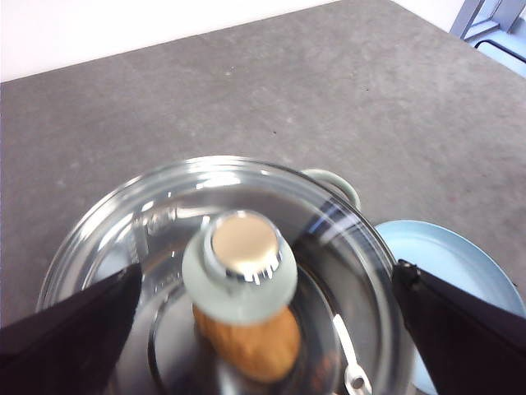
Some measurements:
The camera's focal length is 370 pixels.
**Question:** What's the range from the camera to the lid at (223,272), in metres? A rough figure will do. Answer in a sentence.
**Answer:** The distance between the lens and the lid at (223,272) is 0.21 m.

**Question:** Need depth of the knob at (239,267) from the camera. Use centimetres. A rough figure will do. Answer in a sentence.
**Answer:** From where the picture was taken, the knob at (239,267) is about 21 cm away.

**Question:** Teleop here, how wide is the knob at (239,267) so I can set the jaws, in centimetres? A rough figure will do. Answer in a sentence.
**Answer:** A grasp on the knob at (239,267) requires a jaw opening of about 7 cm.

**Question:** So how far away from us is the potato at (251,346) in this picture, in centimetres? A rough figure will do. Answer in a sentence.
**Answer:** The potato at (251,346) is at a depth of 27 cm.

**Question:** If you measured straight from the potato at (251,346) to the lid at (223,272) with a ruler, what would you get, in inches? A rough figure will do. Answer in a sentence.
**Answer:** The lid at (223,272) lies at a distance from the potato at (251,346) of about 4 in.

